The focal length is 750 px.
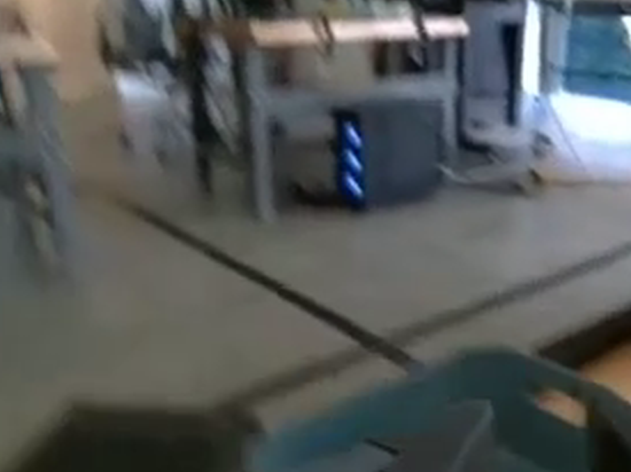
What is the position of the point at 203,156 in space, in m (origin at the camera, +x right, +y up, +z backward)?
(-0.528, 0.381, -3.905)

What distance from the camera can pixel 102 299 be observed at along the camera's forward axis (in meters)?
2.797

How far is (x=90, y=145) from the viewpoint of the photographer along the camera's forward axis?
4.838 metres

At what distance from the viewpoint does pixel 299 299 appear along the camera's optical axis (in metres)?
2.706

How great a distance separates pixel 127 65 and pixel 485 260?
2413 mm

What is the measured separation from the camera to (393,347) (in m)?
2.312

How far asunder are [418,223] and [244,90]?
961mm

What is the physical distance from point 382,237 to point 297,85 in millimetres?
839

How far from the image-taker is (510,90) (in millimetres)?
4503

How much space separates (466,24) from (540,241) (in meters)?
1.436

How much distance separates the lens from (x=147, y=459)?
0.880 metres

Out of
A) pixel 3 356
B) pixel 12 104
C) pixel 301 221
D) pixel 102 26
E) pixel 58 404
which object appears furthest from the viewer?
pixel 102 26

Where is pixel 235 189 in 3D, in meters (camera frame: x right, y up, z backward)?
(-0.386, 0.232, -3.994)

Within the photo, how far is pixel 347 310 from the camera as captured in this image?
2.596 metres

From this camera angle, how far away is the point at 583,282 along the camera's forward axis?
2.707m

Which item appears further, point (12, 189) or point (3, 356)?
point (12, 189)

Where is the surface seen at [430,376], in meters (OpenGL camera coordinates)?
(0.056, -0.069, -0.357)

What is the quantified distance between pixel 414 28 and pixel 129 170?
5.843ft

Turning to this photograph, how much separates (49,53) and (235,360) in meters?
1.269

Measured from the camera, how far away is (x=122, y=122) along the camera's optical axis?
4.817 meters

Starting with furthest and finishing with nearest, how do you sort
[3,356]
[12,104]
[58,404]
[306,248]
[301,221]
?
[301,221] > [306,248] > [12,104] > [3,356] > [58,404]

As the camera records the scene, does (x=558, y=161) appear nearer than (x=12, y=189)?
No

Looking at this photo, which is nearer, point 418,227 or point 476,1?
point 418,227
